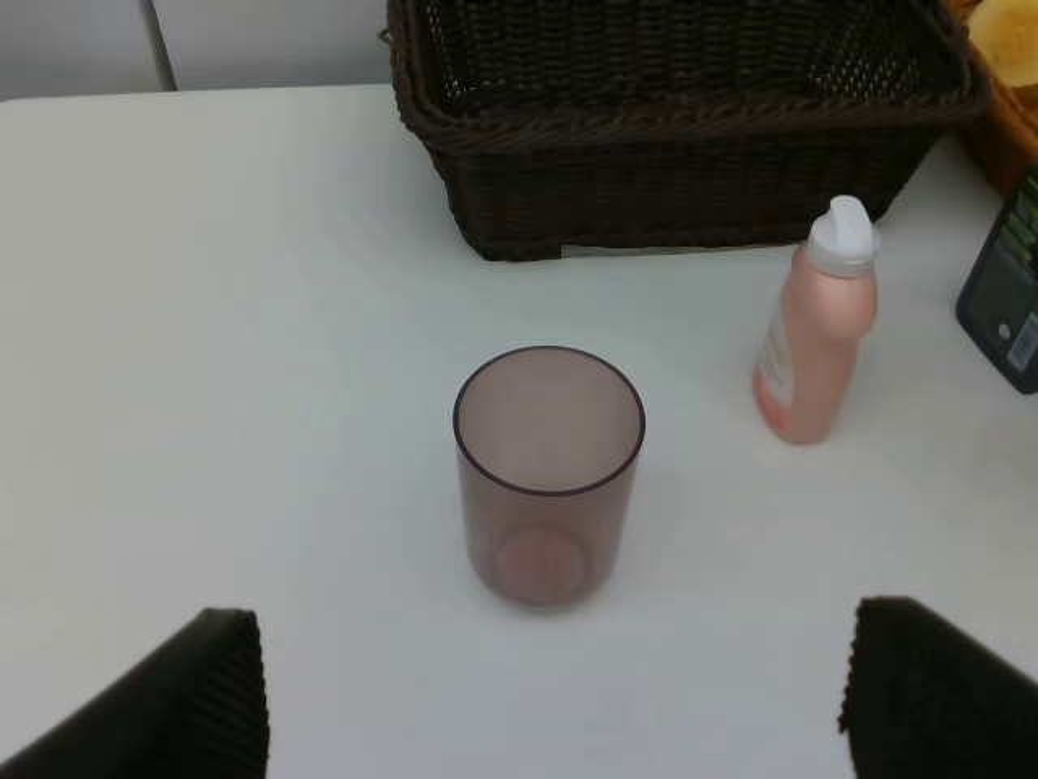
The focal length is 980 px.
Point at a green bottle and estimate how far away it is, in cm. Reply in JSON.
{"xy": [1009, 292], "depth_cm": 48.5}
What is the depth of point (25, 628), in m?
0.402
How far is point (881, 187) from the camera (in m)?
0.531
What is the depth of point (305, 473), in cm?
45.5
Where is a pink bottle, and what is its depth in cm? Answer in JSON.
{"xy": [814, 333], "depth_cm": 42.5}
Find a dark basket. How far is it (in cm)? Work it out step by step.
Pixel: (681, 202)
Edges: (409, 131), (944, 131)
Apparent size = 944 - 409 = 535 px
Actual size: about 26.4 cm
Depth = focal length * actual size / apparent size = 980 * 26.4 / 535 = 48.4 cm
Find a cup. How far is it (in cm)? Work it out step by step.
Pixel: (550, 471)
Edges: (549, 346), (549, 611)
Apparent size = 611 - 346 = 265 px
Actual size: about 10.9 cm
Depth = focal length * actual size / apparent size = 980 * 10.9 / 265 = 40.3 cm
